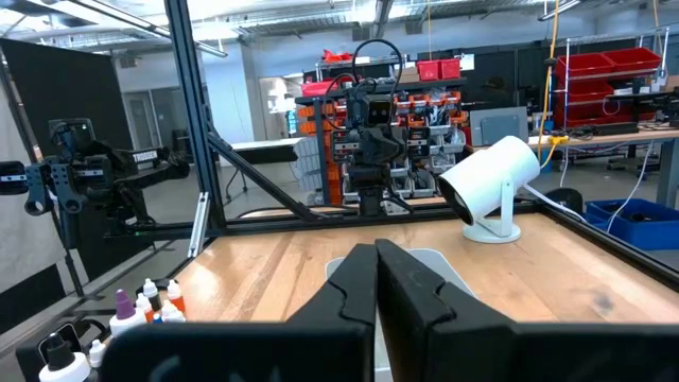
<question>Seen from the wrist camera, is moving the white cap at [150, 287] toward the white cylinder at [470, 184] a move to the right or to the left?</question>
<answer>right</answer>
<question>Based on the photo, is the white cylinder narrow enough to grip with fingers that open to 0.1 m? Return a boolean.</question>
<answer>True</answer>
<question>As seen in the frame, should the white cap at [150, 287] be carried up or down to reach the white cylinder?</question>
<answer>up</answer>
